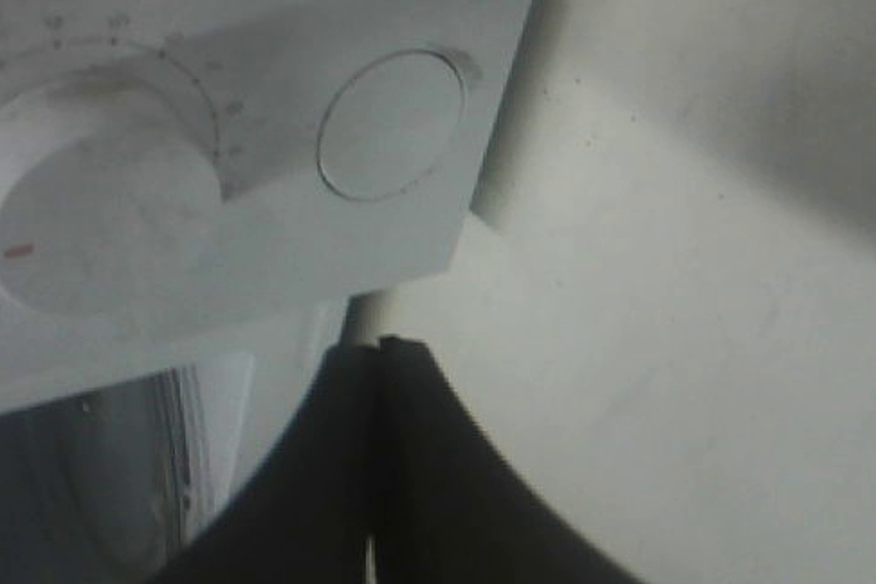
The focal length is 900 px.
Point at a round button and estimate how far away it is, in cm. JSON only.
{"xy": [390, 125], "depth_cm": 18.2}
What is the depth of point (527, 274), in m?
0.22
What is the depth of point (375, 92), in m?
0.18
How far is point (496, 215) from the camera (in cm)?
22.7
